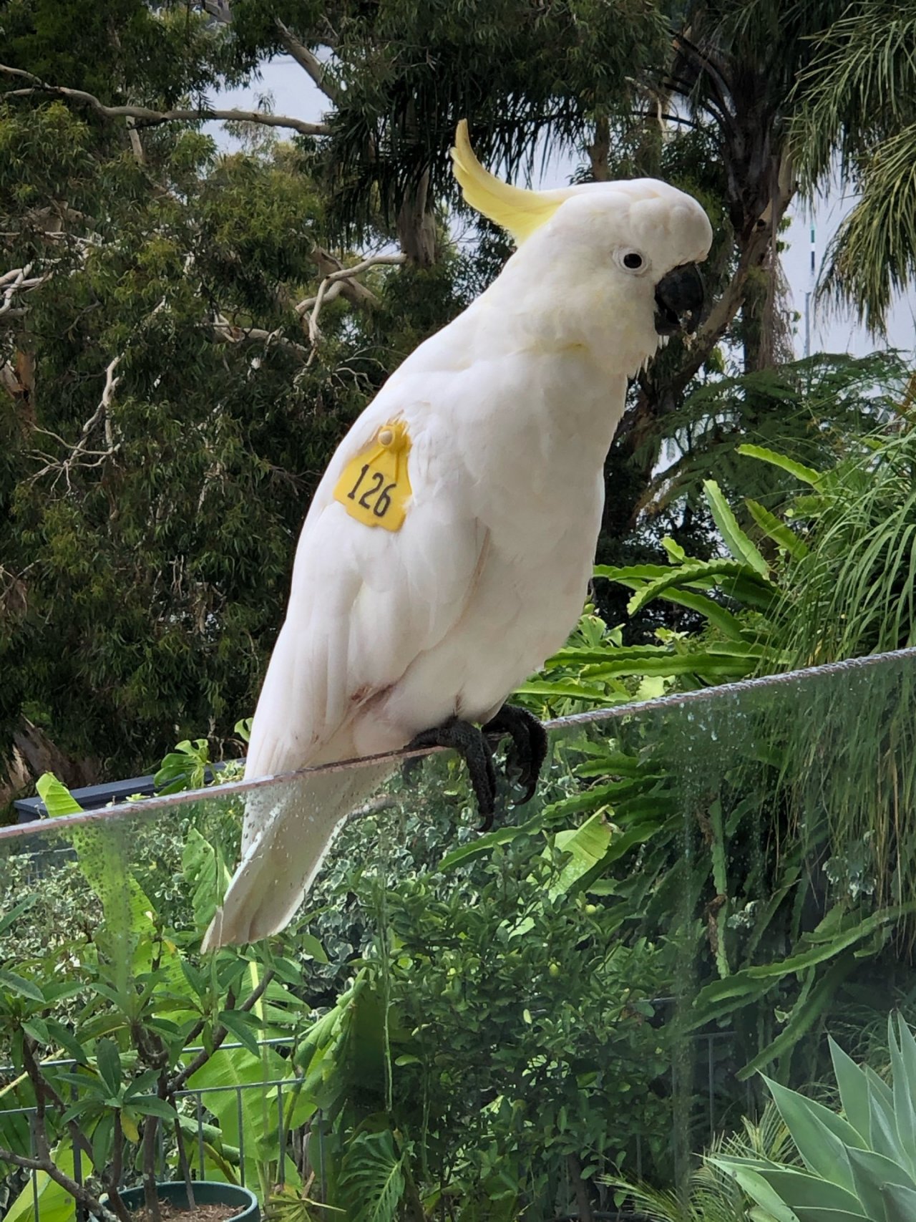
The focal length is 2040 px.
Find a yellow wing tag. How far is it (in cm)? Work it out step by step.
Pixel: (378, 479)
Endpoints: (366, 525), (395, 421)
Apparent size = sqrt((395 - 366)^2 + (525 - 421)^2) = 108 px
True size: about 5.6 cm
Depth = focal length * true size / apparent size = 2040 * 5.6 / 108 = 105.8 cm
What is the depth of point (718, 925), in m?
1.050
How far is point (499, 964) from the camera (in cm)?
98.5
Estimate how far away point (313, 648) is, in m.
1.059
